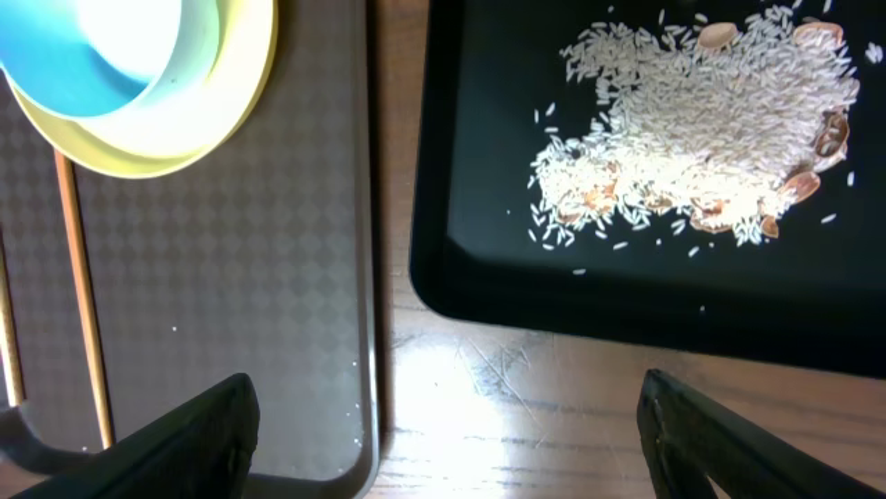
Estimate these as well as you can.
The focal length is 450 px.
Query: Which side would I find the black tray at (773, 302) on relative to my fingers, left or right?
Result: Right
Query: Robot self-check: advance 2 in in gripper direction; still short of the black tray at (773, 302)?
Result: Yes
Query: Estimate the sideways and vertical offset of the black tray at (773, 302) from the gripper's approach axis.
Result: 6.6 in to the right, 1.9 in down
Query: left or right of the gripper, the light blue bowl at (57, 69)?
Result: Left
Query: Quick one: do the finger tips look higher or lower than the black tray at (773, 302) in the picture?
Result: Lower
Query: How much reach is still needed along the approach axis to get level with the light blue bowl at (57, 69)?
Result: 7.9 in
